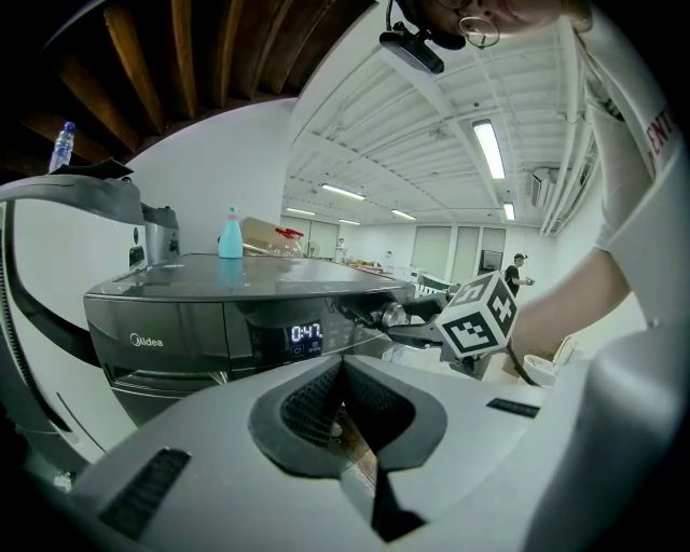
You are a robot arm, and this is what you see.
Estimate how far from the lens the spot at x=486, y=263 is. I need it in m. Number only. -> 4.40
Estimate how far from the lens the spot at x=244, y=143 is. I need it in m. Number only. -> 1.14
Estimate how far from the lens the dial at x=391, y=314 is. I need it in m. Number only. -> 0.29
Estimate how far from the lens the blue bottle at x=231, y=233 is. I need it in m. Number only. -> 0.47
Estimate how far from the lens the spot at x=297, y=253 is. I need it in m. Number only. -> 1.00
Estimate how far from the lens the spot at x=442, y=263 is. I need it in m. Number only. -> 5.10
